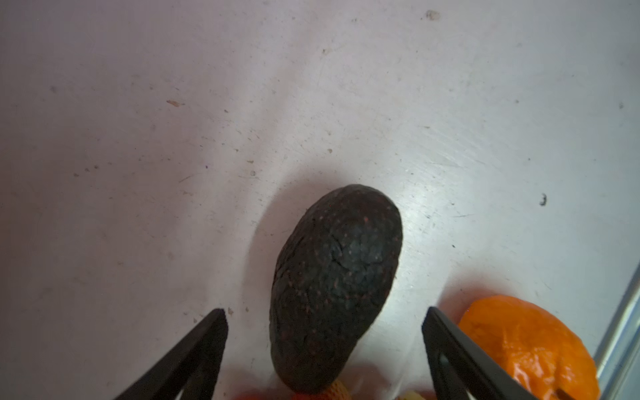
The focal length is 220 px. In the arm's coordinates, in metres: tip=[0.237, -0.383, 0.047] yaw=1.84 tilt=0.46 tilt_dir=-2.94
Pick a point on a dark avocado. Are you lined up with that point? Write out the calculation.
Dark avocado: at (336, 265)
Where the gripper would land: (320, 326)
Error right in the image ≈ 0.006 m
Error up in the image ≈ 0.028 m
Image right, in the arm's axes = (cos(yaw), sin(yaw)) = (cos(1.84), sin(1.84)) = (-0.266, 0.964)
Image up, in the arm's axes = (-sin(yaw), cos(yaw)) = (-0.964, -0.266)
Move = error right × image right + error up × image up = 0.006 × (-0.266, 0.964) + 0.028 × (-0.964, -0.266) = (-0.029, -0.002) m
New position = tip + move = (0.237, -0.383) + (-0.029, -0.002) = (0.208, -0.385) m
Length of the move = √((-0.029)² + (-0.002)²) = 0.029 m
Lined up (within 0.02 m)? 0.029 ≥ 0.02, so no
